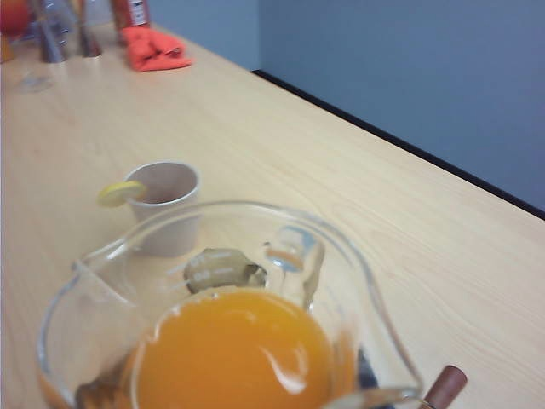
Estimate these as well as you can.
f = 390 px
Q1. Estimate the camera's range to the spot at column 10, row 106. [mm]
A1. 699

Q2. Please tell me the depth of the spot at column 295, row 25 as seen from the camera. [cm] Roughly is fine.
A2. 214

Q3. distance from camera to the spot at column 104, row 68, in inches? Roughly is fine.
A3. 33

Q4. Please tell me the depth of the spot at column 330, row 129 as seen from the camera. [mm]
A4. 673

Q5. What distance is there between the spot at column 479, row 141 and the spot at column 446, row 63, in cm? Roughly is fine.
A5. 34

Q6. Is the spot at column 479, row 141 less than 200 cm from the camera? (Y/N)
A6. Y

